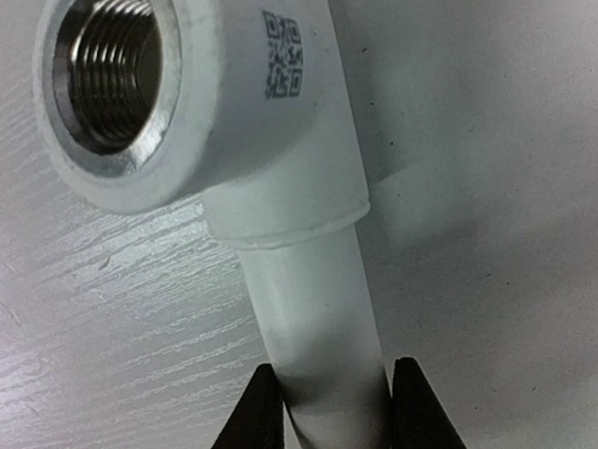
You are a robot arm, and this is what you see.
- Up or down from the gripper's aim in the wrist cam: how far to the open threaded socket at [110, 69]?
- 8 cm up
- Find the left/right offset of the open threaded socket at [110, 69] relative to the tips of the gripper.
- 4 cm left
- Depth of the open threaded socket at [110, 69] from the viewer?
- 6 cm
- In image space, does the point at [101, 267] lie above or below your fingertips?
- above
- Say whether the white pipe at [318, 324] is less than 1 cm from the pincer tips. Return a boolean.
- false
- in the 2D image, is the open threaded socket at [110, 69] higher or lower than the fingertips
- higher
